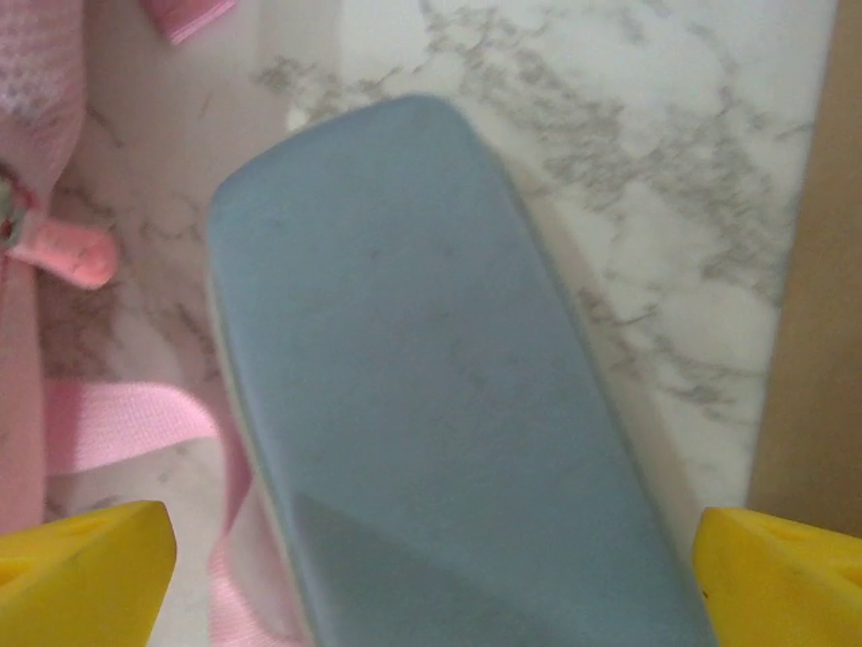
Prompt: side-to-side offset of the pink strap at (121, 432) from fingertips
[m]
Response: left: 0.087 meters

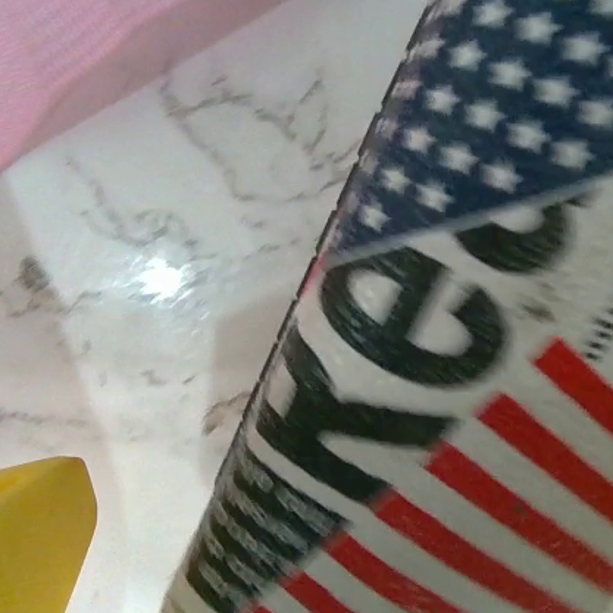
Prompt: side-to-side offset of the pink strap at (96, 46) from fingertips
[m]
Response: left: 0.051 meters

